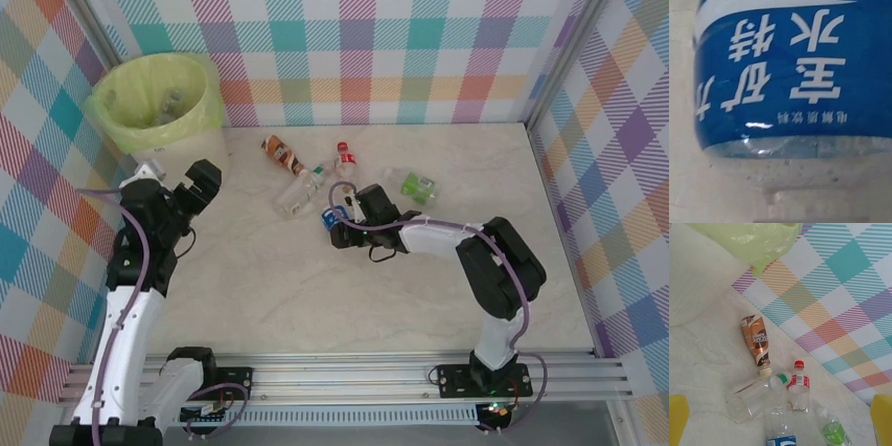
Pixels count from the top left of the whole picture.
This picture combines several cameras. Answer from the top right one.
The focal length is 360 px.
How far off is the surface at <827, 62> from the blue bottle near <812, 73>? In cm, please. 0.4 centimetres
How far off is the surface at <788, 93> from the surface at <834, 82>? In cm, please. 1.0 centimetres
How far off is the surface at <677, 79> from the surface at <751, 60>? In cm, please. 9.8 centimetres
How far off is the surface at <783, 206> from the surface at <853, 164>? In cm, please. 2.3 centimetres
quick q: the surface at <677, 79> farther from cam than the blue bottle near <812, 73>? Yes
